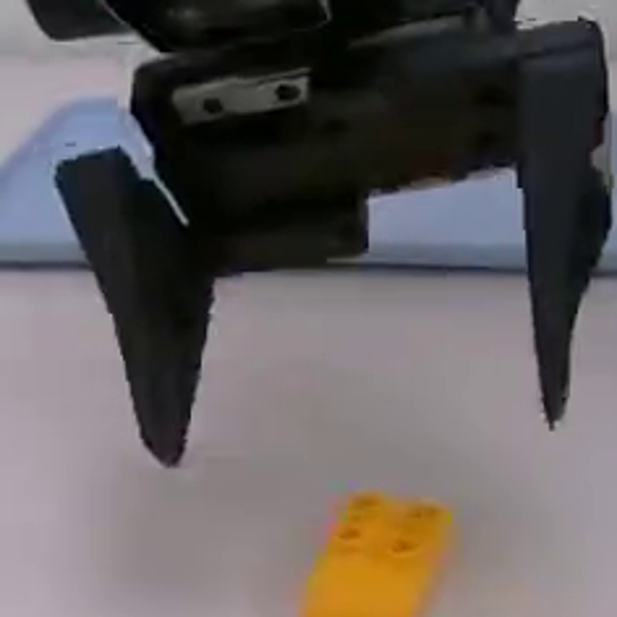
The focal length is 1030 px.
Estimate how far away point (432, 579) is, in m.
0.302
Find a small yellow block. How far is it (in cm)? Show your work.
Location: (369, 576)
Edges: (319, 554), (429, 594)
Size in the image = sqrt((429 - 319)**2 + (594 - 554)**2) = 117 px
Real size ~ 3.4 cm
Distance = focal length * real size / size in the image = 1030 * 3.4 / 117 = 29.9 cm
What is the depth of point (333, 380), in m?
0.421
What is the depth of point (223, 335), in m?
0.454
